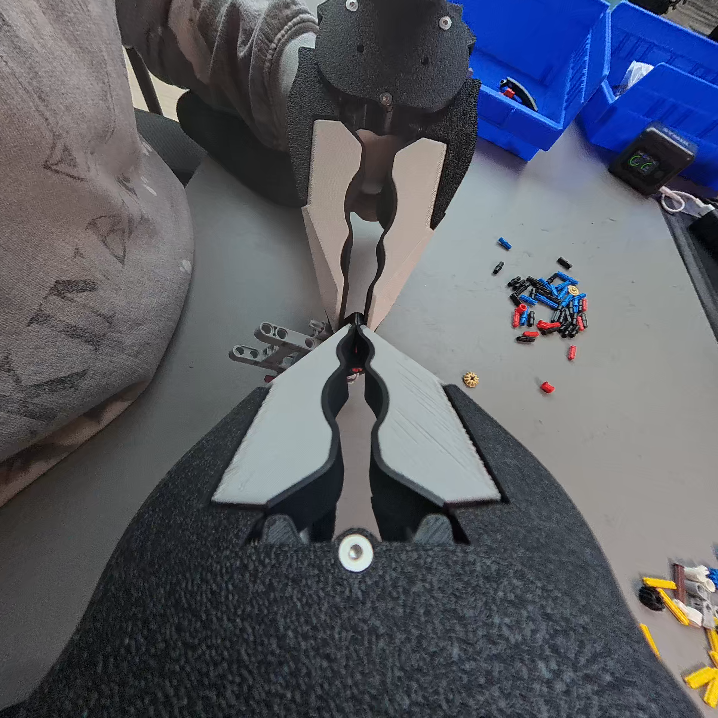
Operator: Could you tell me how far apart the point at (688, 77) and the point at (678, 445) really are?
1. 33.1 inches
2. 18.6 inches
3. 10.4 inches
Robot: 2.
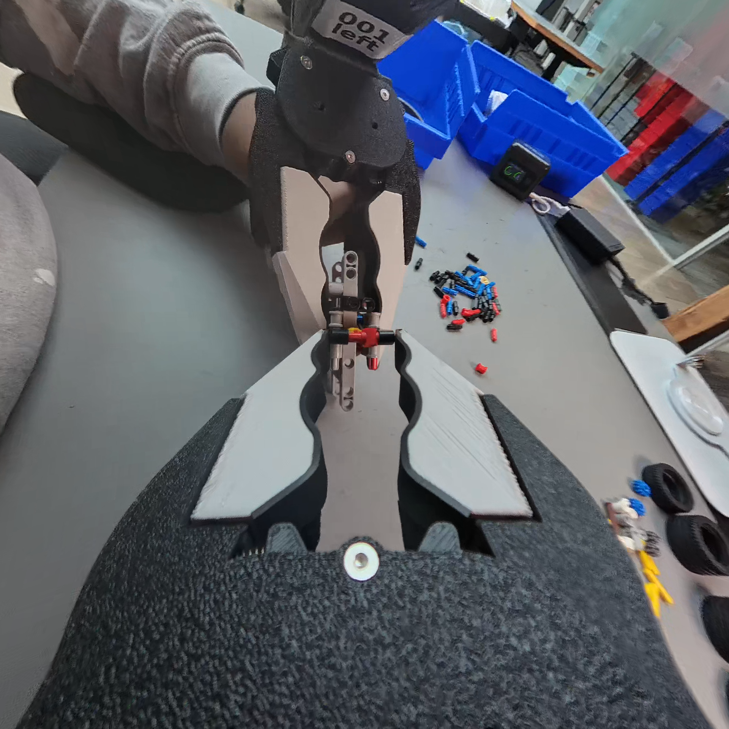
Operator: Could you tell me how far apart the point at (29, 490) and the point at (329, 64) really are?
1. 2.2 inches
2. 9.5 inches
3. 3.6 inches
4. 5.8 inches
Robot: 2.
